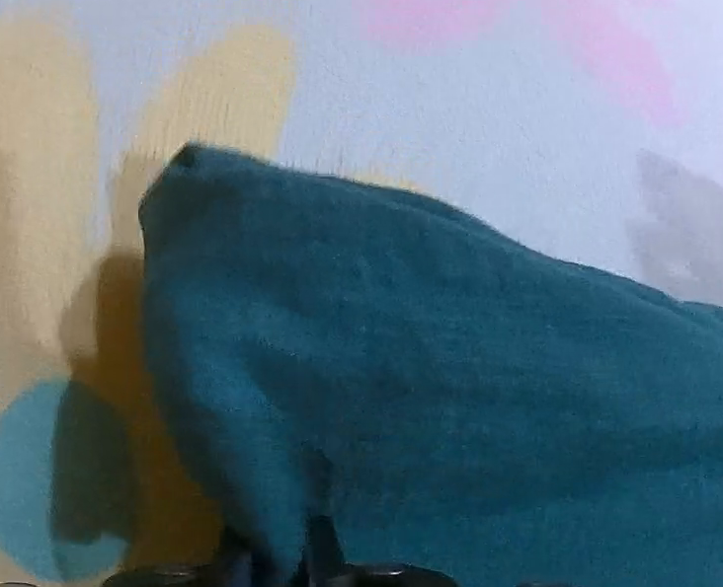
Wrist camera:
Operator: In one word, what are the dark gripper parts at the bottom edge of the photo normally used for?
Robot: Grasping
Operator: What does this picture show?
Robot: A piece of dark teal fabric is held up in front of a pale surface painted with yellow, pink, grey and teal shapes, with dark gripper parts at the bottom edge.
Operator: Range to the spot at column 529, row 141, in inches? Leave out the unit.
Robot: 9.4
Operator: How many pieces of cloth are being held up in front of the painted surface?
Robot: Just one.
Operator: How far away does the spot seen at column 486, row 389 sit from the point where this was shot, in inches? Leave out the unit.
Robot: 6.2
